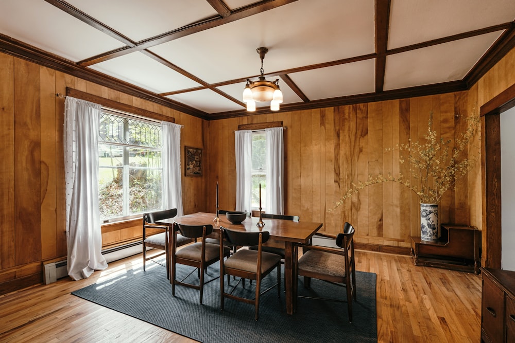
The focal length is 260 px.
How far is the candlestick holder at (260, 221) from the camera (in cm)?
287.0
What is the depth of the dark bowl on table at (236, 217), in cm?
294.7
